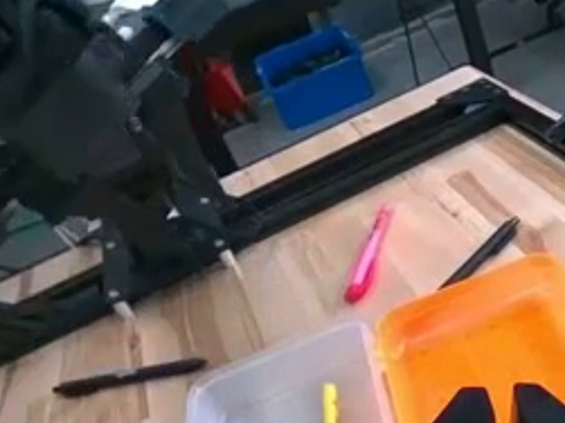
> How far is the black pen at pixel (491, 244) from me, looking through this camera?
55.9 cm.
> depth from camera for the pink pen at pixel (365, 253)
61.5 cm.
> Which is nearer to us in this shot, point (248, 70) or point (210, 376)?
Point (210, 376).
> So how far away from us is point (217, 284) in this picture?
69.0 cm.
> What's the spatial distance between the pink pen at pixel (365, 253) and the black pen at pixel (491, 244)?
11.0 cm.
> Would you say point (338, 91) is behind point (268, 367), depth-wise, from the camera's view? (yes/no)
Yes.
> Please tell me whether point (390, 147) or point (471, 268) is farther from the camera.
Point (390, 147).
